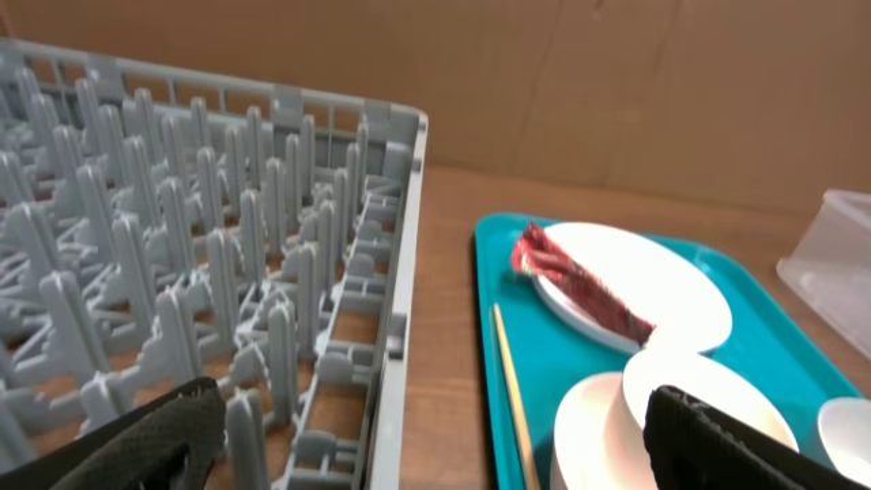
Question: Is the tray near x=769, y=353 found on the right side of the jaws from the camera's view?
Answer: Yep.

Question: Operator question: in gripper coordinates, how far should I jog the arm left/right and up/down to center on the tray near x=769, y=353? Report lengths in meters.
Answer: Right: 0.297 m; down: 0.186 m.

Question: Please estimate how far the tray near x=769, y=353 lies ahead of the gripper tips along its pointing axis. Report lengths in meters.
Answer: Approx. 0.239 m.

